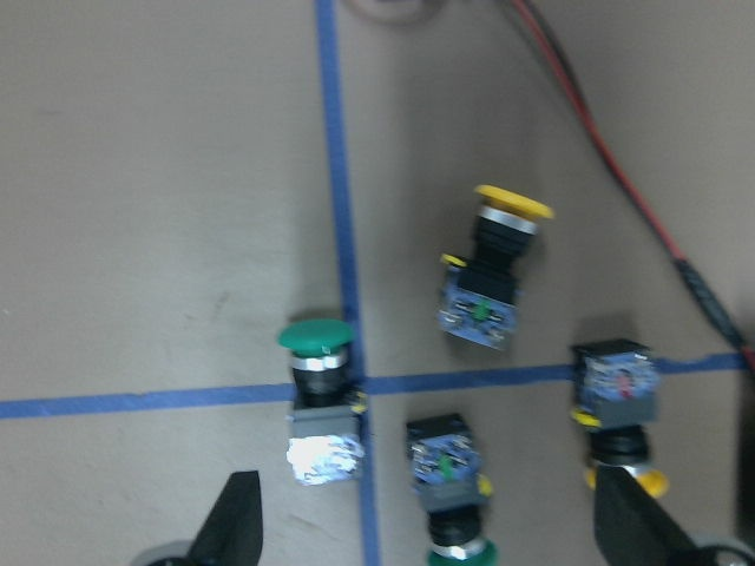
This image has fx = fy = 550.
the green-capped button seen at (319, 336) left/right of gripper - left
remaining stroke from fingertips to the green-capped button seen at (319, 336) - 112mm
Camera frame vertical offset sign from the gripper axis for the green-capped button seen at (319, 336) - up
